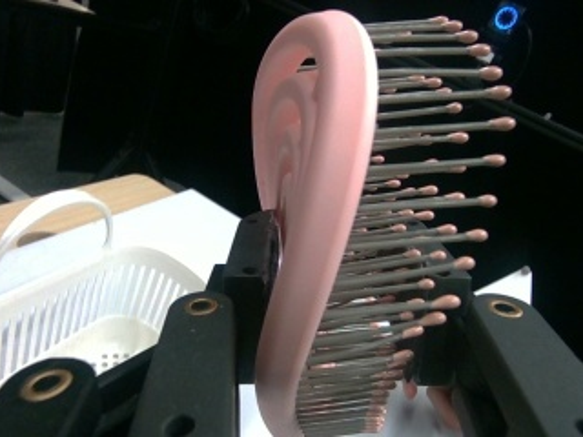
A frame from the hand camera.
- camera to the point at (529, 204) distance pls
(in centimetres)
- Looks like 114.0 centimetres.
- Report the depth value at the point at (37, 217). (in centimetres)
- Roughly 20.8 centimetres.
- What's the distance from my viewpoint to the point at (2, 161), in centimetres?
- Close to 164.6 centimetres.
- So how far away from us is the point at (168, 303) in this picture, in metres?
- About 0.319 metres.
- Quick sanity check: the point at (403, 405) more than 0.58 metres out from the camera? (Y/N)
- N
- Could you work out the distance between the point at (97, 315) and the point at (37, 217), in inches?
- Looks like 5.1 inches.
